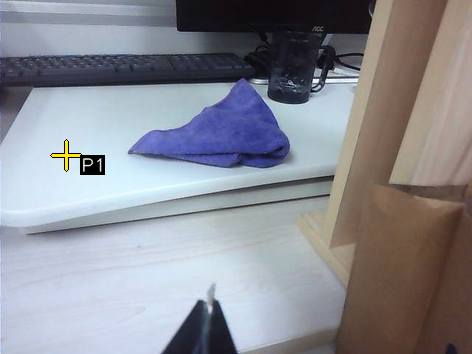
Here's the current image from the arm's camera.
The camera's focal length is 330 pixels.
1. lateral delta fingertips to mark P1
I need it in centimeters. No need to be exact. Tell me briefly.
In the left-right direction, mark P1 is displaced from the claw by 18 cm left.
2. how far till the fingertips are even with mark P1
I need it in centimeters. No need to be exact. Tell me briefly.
Along the gripper's pointing direction, mark P1 lies ahead of the fingertips by 26 cm.
